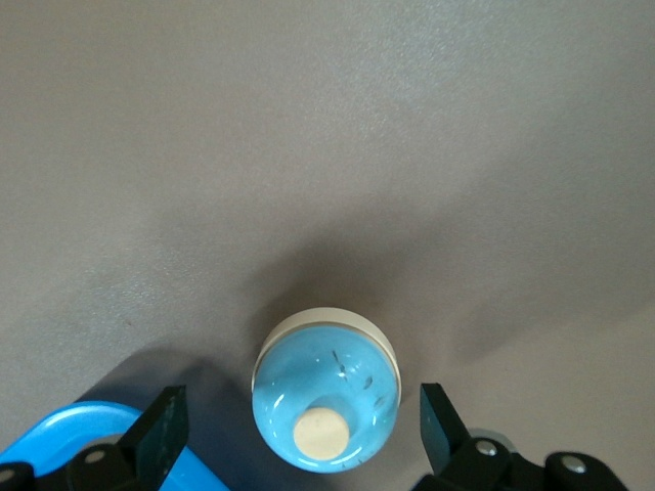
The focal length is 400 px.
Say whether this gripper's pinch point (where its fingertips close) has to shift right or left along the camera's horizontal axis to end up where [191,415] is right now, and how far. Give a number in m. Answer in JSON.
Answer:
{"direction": "left", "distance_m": 0.054}

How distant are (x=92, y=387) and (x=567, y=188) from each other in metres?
0.229

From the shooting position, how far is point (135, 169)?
0.165m

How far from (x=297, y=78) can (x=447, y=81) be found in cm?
6.0

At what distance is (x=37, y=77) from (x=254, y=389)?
15.3 centimetres

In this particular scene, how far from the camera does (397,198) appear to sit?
6.48 inches

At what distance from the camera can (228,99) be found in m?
0.159

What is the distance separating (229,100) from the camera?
15.9 cm

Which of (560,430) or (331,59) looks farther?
(560,430)

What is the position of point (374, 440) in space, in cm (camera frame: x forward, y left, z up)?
(14.5, -1.6, -7.1)

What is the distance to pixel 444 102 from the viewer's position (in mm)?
157

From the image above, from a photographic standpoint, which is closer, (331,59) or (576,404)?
(331,59)

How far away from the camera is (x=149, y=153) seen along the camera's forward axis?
0.164m

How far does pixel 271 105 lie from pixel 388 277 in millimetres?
86

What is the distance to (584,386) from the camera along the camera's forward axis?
17.7cm

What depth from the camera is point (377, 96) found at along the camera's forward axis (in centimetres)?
15.7

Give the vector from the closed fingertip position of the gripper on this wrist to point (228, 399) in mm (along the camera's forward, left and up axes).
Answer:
(19, 36, -11)

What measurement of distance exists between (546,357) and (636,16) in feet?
0.461

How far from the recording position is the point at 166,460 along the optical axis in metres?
0.129

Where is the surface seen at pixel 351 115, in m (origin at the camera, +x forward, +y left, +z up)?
(0.159, -0.009, 0.053)

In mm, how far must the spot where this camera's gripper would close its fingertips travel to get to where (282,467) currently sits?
54

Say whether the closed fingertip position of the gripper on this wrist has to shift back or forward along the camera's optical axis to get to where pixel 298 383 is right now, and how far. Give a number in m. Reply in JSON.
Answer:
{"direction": "back", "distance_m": 0.023}

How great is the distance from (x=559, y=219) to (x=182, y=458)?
18.0 cm

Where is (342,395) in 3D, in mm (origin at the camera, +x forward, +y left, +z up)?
(139, -4, -52)

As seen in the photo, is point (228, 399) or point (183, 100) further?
point (228, 399)
